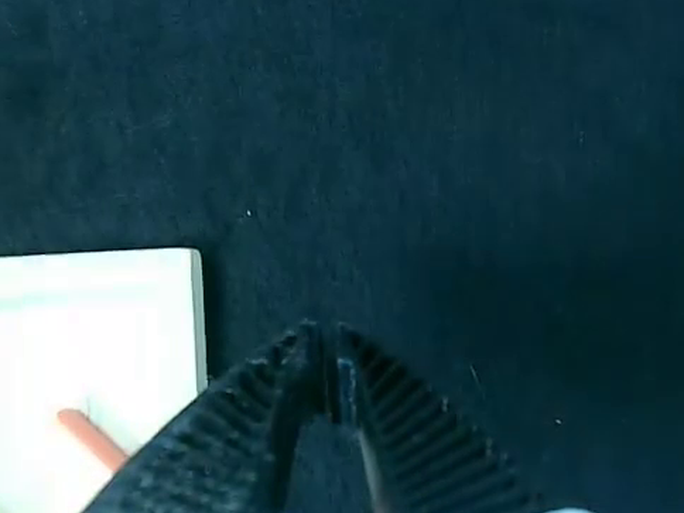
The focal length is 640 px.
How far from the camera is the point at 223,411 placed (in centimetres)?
10.4

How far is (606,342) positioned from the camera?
0.162 m

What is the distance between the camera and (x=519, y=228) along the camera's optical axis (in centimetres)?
16.4

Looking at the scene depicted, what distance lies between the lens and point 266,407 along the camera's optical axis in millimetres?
105

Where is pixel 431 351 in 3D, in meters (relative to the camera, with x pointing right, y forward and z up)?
(0.023, 0.165, -0.025)

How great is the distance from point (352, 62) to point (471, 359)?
0.084 m

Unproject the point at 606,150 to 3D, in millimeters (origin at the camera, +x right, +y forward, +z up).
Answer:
(68, 163, 27)

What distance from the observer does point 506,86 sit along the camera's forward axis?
165mm

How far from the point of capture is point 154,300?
0.169m

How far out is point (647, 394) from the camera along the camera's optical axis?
0.161 meters

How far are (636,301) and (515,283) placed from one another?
3.1 centimetres

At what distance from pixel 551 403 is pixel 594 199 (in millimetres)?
54

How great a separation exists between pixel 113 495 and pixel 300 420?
0.117 ft

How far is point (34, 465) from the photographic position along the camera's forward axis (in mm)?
168

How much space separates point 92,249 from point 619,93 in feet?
0.470

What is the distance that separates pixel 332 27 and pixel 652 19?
8.3 centimetres

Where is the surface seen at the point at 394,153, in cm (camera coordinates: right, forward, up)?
(1.4, 16.7, 2.7)

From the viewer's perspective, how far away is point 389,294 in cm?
16.6
